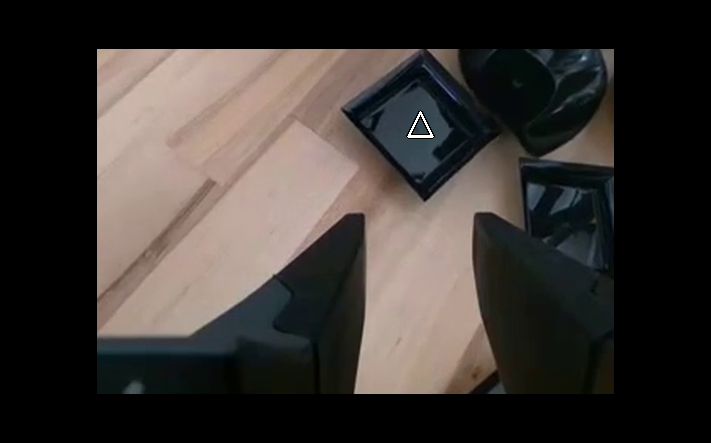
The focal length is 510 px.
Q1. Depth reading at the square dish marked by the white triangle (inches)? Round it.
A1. 11

